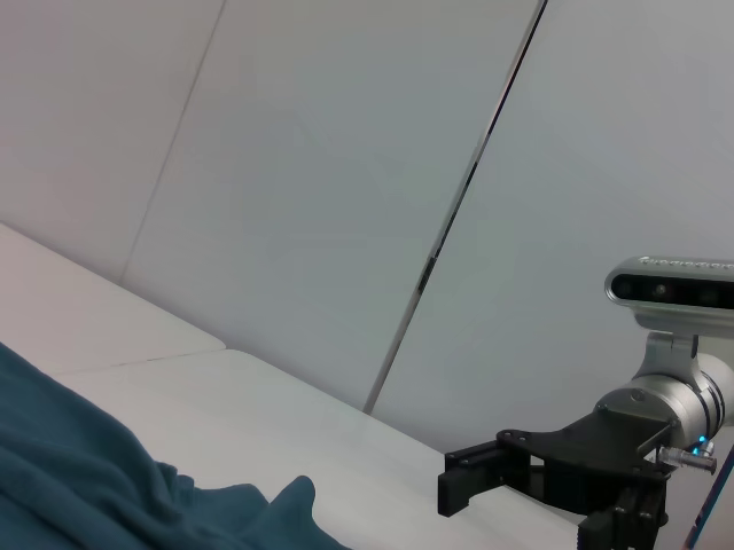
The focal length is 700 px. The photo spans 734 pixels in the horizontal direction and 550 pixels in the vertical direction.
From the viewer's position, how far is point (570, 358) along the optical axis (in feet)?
2.465

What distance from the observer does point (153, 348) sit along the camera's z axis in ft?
2.412

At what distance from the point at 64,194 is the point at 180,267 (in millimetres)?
205

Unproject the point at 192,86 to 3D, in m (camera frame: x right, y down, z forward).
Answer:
(-0.212, -0.247, 0.892)

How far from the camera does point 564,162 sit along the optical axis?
0.748m

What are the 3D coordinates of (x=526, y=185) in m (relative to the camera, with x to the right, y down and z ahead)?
(0.182, -0.104, 0.760)

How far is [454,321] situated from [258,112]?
0.350 metres

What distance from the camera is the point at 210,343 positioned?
83.8 centimetres

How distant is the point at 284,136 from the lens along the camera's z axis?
2.790 ft

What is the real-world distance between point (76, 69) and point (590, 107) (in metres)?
0.661

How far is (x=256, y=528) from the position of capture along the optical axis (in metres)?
0.416

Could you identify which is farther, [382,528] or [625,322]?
[625,322]

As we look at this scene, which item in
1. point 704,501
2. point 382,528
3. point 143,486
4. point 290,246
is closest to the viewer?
point 143,486

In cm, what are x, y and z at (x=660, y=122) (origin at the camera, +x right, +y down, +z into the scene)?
(30.6, -16.2, 71.9)

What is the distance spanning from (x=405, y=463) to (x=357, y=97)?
417 mm

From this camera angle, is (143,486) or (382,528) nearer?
(143,486)

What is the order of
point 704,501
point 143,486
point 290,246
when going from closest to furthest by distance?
1. point 143,486
2. point 704,501
3. point 290,246

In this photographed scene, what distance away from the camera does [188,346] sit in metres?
0.793

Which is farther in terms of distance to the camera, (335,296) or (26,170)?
(26,170)

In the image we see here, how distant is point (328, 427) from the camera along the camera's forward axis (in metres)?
0.716

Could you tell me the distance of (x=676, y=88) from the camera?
0.713m

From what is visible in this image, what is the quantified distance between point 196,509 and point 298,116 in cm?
54.3

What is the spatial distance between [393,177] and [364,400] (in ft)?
0.865
